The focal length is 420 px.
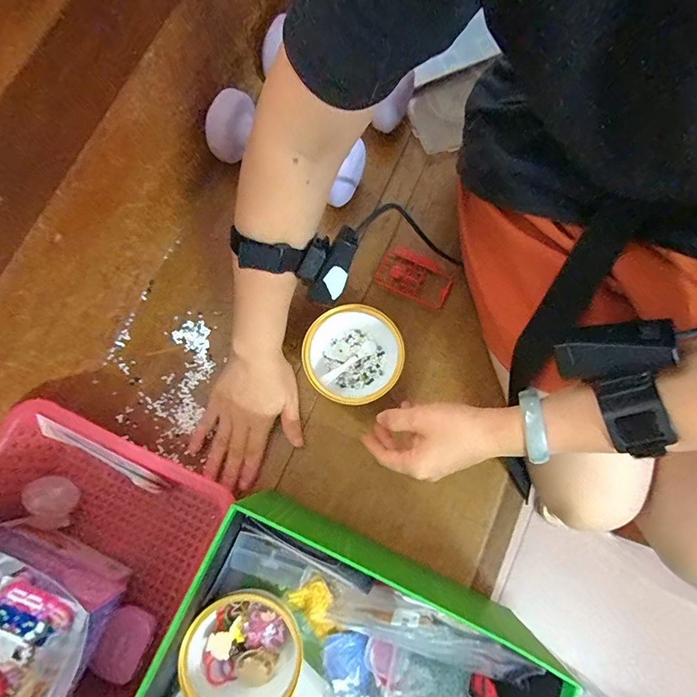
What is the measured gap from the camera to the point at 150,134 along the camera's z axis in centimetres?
42.6

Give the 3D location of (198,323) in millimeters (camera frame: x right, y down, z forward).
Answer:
(-170, -28, 478)

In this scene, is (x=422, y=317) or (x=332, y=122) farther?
(x=422, y=317)

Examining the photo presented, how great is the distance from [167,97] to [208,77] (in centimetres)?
6.8

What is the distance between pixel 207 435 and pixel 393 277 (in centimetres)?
27.1

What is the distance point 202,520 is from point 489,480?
0.997ft

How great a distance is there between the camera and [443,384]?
46.4 centimetres

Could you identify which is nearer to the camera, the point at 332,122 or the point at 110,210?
the point at 332,122

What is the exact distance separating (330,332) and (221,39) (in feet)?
1.124

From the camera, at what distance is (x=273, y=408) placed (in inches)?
17.06

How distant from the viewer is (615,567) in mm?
819

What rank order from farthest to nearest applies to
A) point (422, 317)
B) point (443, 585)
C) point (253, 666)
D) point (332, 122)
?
point (422, 317)
point (443, 585)
point (253, 666)
point (332, 122)

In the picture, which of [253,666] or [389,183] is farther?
[389,183]

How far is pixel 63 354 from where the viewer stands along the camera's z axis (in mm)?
425

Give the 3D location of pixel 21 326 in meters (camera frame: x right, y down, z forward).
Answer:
(-0.294, -0.020, 0.378)

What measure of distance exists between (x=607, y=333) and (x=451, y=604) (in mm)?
295

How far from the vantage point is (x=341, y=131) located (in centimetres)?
29.5

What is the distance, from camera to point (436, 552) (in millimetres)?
427

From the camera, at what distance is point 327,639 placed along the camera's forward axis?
0.380 m

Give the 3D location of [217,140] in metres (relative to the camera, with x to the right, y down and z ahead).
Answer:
(-0.143, -0.227, 0.465)

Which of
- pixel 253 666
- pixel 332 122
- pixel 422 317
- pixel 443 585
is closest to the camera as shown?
pixel 332 122

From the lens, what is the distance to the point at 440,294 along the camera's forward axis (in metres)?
0.483
